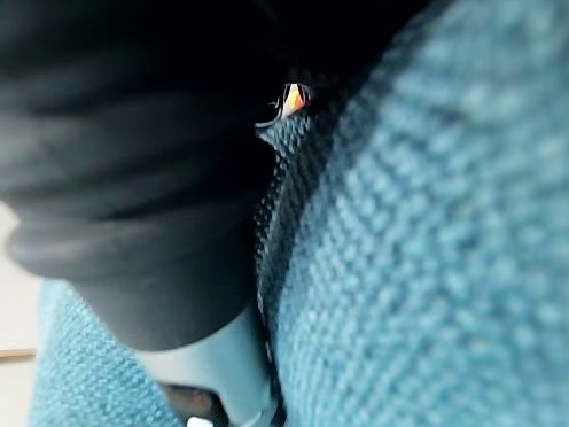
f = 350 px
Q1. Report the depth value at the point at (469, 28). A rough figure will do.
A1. roughly 0.05 metres

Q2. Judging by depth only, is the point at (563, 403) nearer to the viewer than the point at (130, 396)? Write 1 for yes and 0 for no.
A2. 1

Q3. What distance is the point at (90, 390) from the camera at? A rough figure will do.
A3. roughly 0.10 metres

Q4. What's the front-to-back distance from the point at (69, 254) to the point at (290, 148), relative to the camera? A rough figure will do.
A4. roughly 0.02 metres

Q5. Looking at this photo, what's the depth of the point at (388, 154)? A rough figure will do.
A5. roughly 0.06 metres

